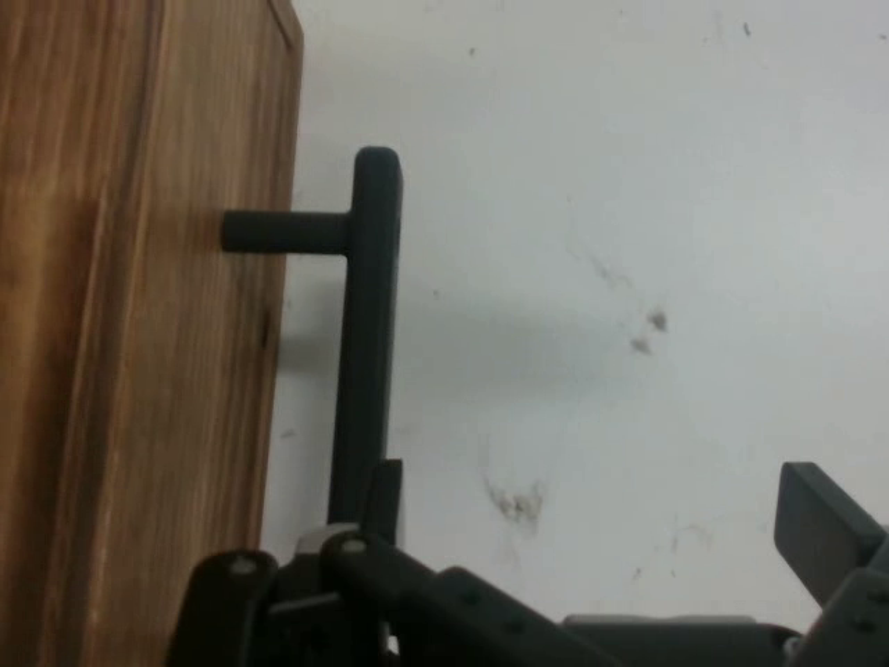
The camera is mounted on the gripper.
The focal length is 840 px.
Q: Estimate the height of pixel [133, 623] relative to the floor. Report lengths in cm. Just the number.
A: 9.9
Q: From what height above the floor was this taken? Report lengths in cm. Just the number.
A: 31.2
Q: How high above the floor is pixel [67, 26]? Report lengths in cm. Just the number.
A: 13.7
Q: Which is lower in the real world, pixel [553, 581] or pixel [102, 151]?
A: pixel [553, 581]
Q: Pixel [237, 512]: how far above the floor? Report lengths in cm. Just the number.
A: 3.0
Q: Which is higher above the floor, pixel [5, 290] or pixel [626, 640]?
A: pixel [626, 640]
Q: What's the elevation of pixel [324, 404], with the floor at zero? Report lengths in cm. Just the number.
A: 0.0
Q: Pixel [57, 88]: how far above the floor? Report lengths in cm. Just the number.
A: 13.7
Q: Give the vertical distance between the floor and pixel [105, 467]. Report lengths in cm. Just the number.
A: 12.2
